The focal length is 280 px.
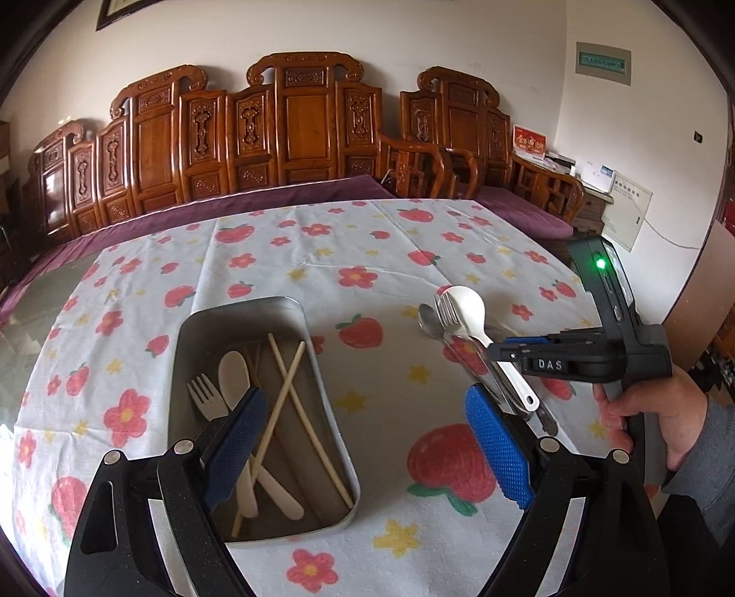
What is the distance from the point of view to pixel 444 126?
1177 millimetres

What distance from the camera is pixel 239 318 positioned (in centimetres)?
26.3

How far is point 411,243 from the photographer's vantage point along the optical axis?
485 millimetres

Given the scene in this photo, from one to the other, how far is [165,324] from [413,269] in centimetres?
36.3

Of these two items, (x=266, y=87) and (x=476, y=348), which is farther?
(x=266, y=87)

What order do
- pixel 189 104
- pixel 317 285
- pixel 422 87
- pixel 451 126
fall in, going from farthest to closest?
pixel 451 126 > pixel 422 87 > pixel 189 104 > pixel 317 285

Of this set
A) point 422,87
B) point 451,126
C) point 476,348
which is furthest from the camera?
point 451,126

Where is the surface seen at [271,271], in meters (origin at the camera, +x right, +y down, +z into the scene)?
(-0.140, -0.060, 0.395)

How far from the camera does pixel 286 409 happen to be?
23.3 centimetres

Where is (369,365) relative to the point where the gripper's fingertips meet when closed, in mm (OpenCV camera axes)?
(3, 18, 150)

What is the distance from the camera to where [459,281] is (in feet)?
1.33

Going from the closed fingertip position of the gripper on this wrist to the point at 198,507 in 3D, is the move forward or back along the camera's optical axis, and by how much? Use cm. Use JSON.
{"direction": "back", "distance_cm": 8.3}

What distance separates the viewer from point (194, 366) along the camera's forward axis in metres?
0.23

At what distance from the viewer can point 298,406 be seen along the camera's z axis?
0.23m

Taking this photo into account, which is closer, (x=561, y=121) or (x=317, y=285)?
(x=317, y=285)

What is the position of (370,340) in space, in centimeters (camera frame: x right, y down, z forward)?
(0.4, 3.1, 30.6)

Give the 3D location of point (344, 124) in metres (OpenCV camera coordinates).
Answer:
(-0.100, -0.843, 1.062)

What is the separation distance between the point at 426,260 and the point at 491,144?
1346mm

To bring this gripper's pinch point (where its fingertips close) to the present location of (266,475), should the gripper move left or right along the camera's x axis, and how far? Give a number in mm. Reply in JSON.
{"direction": "left", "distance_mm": 75}

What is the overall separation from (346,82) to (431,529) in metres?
1.44

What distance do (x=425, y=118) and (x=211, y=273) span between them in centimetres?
129.7

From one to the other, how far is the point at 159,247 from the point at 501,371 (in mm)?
626

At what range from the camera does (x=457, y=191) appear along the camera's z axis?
925mm

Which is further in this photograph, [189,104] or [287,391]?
[189,104]

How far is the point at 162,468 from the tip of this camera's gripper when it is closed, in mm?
95

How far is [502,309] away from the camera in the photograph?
363 millimetres

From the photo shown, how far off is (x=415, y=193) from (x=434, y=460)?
2.995 ft
